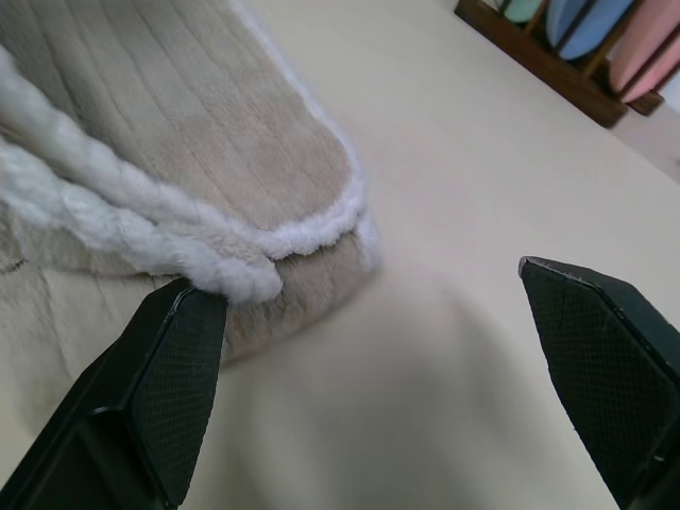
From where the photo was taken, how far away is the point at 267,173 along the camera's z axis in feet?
0.431

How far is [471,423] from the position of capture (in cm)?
13.1

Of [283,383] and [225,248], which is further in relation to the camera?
[283,383]

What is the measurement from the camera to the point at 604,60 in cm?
36.4

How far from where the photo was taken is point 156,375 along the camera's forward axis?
0.063 metres

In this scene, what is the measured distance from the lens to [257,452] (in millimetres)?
112

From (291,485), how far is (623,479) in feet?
0.251

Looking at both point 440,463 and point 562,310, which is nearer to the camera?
point 562,310

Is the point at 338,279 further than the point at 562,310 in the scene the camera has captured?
Yes

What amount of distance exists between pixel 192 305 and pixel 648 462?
0.251ft

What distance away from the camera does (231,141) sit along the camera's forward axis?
136 mm

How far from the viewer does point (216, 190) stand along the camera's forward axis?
122mm

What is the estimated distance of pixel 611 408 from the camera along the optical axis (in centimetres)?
6.8

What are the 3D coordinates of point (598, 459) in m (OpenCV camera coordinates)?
(0.046, 0.036, 0.072)

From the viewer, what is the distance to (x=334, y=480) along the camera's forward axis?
11.3cm

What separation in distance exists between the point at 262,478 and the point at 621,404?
8.5 centimetres

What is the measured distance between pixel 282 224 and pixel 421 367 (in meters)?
0.068

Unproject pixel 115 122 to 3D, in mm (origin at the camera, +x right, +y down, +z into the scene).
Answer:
(-65, -39, 123)

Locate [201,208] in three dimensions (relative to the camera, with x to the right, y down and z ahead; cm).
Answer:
(-2.9, -1.0, 9.2)

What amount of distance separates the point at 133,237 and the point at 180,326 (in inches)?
0.93

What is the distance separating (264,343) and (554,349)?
0.255 ft
